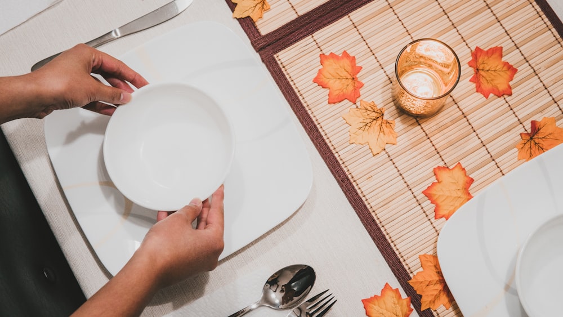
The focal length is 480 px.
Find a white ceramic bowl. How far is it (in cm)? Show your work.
Location: (168, 146)
Opposite edges: (108, 174), (227, 119)
Apparent size = √((227 - 108)² + (174 - 119)²) = 131 px
Actual size ≈ 13.3 cm
Depth = focal length × actual size / apparent size = 480 × 13.3 / 131 = 48.7 cm
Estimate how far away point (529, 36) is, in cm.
54.6
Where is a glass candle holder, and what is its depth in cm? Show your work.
Location: (424, 77)
Opposite edges: (410, 114), (438, 40)
Apparent size = √((438 - 410)² + (114 - 40)²) = 79 px
Actual size ≈ 8.6 cm
Depth = focal length × actual size / apparent size = 480 × 8.6 / 79 = 52.3 cm
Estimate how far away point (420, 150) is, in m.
0.533
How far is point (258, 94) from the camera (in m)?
0.513
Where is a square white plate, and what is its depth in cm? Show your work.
Location: (251, 168)
Opposite edges: (65, 190), (287, 109)
Apparent size = √((287 - 65)² + (190 - 109)²) = 236 px
Actual size ≈ 25.1 cm
Depth = focal length × actual size / apparent size = 480 × 25.1 / 236 = 51.1 cm
